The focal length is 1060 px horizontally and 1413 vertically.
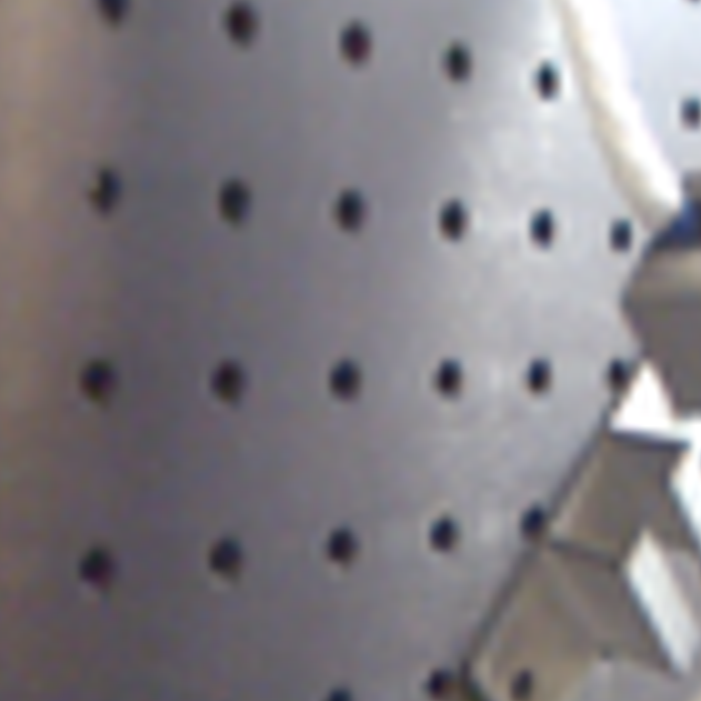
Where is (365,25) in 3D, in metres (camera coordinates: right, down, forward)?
(0.003, -0.048, 0.204)

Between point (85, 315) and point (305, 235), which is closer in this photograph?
point (85, 315)

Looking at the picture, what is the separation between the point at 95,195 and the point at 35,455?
38 millimetres

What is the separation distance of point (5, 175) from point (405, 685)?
112mm

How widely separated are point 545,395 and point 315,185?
6.8cm

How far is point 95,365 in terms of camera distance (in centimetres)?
19.0

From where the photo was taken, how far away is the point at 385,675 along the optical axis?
0.214 m

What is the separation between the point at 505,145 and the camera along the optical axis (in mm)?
223

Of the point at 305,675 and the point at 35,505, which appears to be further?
the point at 305,675

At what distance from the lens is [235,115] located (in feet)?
0.625

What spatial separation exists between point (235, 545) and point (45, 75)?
74 mm

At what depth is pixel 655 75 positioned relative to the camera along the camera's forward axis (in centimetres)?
24.6

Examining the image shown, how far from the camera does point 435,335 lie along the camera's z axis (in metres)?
0.216

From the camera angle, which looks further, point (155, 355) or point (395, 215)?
point (395, 215)

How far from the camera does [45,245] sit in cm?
17.4

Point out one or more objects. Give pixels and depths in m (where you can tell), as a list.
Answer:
- small metal bracket (605,605): 0.226 m
- cable (585,35)

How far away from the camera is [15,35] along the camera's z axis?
16.9 cm

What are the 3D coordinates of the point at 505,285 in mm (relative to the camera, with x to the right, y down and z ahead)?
(33, -11, 225)
